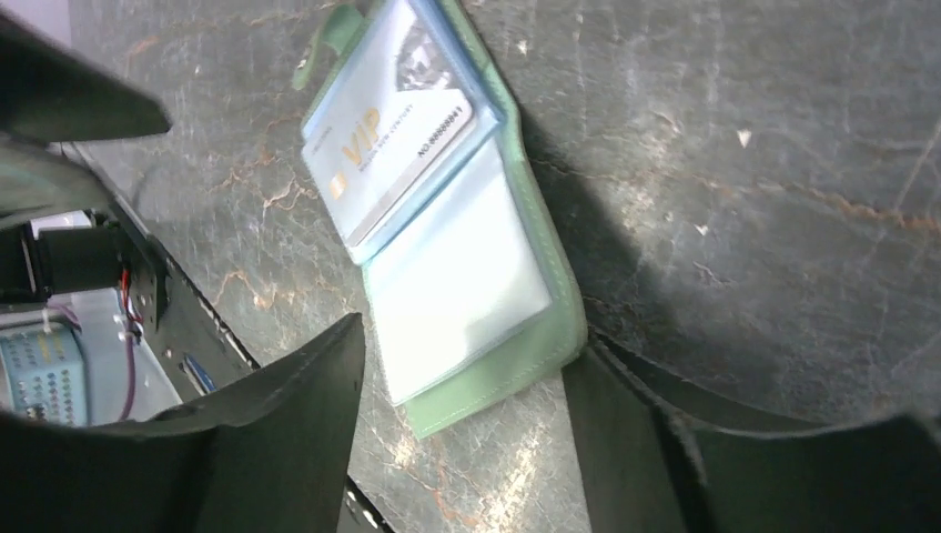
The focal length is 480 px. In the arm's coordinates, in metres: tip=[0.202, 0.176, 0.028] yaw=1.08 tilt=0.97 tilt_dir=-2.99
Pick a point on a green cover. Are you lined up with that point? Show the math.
Green cover: pixel (544, 347)
Spot straight below the gripper: (474, 318)
Gap right in the picture ≈ 0.028 m
Gap up in the picture ≈ -0.003 m
Picture right, in the arm's axes = (cos(yaw), sin(yaw)) = (cos(1.08), sin(1.08)) = (0.471, 0.882)
Picture up, in the arm's axes = (-sin(yaw), cos(yaw)) = (-0.882, 0.471)
Move = gap right × picture right + gap up × picture up = 0.028 × (0.471, 0.882) + (-0.003) × (-0.882, 0.471) = (0.016, 0.023) m
New position = tip + move = (0.202, 0.176) + (0.016, 0.023) = (0.218, 0.199) m
Length of the move = √(0.016² + 0.023²) = 0.028 m
Lined up (within 0.02 m)? 0.028 ≥ 0.02, so no
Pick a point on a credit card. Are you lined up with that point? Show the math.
Credit card: pixel (396, 116)
Spot straight below the gripper: (474, 318)
Gap right in the picture ≈ -0.045 m
Gap up in the picture ≈ 0.068 m
Picture right, in the arm's axes = (cos(yaw), sin(yaw)) = (cos(1.08), sin(1.08)) = (0.471, 0.882)
Picture up, in the arm's axes = (-sin(yaw), cos(yaw)) = (-0.882, 0.471)
Move = gap right × picture right + gap up × picture up = -0.045 × (0.471, 0.882) + 0.068 × (-0.882, 0.471) = (-0.081, -0.008) m
New position = tip + move = (0.202, 0.176) + (-0.081, -0.008) = (0.121, 0.168) m
Length of the move = √((-0.081)² + (-0.008)²) = 0.081 m
Lined up (within 0.02 m)? 0.081 ≥ 0.02, so no
